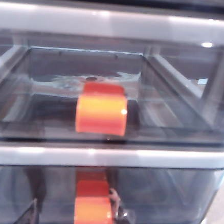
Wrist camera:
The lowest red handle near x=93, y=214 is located 0.007 m from the end effector's fingertips.
